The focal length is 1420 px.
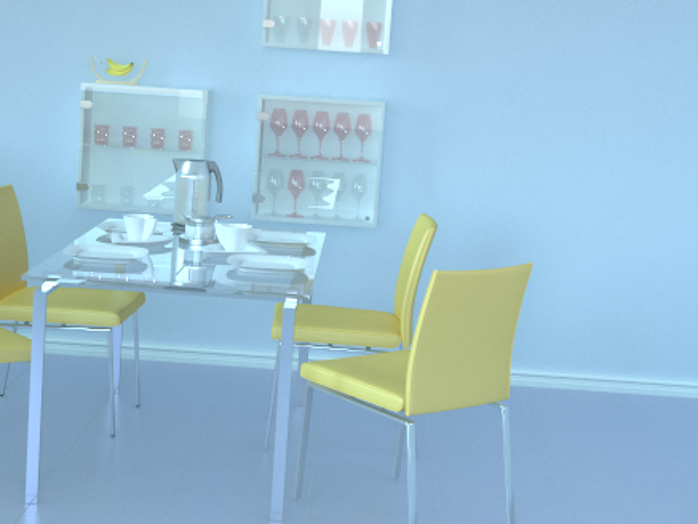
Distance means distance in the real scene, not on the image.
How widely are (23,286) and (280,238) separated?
0.86m

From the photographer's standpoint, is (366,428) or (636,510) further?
(366,428)

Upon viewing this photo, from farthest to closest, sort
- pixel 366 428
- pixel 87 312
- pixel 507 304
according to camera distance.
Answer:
pixel 366 428, pixel 87 312, pixel 507 304

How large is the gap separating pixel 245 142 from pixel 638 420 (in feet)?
5.62

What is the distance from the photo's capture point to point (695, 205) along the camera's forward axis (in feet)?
17.0

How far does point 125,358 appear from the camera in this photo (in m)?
5.30

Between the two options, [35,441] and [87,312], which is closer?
[35,441]

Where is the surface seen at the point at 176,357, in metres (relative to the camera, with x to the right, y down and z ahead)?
(-0.64, 0.35, 5.30)

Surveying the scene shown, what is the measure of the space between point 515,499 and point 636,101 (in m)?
1.80

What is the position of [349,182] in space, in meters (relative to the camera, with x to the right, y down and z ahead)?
(0.00, -0.28, 5.04)

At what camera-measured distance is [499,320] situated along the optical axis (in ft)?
11.8

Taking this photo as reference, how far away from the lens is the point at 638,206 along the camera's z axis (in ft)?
17.0

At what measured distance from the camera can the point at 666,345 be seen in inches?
207

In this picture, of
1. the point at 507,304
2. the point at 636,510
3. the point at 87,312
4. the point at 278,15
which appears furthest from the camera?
the point at 278,15

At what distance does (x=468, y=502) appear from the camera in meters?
3.90

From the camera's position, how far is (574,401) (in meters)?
5.10

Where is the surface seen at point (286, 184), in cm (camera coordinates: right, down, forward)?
(-22, -28, 504)

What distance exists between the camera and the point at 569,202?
5.19 metres

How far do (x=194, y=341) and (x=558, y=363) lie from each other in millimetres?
1358

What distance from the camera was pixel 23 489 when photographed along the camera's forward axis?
3763 millimetres

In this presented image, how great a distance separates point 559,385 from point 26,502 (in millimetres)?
2294

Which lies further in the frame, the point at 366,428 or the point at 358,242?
the point at 358,242

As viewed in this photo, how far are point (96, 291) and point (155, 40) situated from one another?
3.54ft
